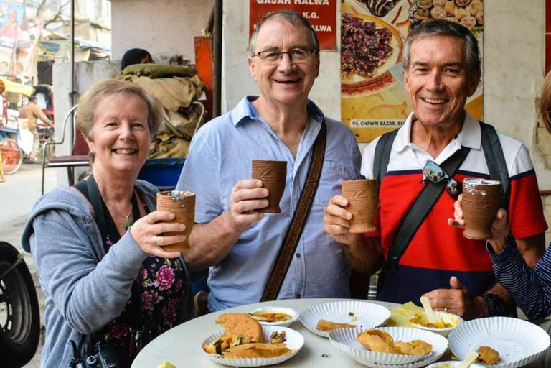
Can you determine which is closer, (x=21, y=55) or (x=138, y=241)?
(x=138, y=241)

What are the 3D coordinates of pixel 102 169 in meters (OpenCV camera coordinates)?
(-0.84, -0.07, 2.72)

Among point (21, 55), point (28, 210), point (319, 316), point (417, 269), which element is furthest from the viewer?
point (21, 55)

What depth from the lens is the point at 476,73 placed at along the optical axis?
9.15 feet

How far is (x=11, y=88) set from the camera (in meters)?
21.9

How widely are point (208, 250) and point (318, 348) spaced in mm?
875

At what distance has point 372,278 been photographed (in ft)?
16.3

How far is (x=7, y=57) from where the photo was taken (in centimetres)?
2361

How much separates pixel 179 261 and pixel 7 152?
59.5 ft

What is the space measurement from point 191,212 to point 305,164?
963 millimetres

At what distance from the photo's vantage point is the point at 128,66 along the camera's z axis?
311 inches

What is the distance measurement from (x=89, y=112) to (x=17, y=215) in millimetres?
9724

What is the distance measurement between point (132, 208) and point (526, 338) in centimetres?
186

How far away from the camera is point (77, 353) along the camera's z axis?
2.40 metres

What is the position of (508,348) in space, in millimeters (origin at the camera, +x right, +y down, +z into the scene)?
(844, 597, 2033)

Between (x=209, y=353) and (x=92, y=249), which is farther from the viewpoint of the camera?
(x=92, y=249)

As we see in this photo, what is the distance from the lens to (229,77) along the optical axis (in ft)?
17.7

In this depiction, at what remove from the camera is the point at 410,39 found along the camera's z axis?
284cm

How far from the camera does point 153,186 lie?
3.12m

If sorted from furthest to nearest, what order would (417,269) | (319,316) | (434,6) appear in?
1. (434,6)
2. (417,269)
3. (319,316)

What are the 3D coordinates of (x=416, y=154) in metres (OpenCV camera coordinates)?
(0.72, -0.15, 2.88)

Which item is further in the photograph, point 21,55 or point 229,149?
point 21,55

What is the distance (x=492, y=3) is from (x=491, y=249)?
12.8ft
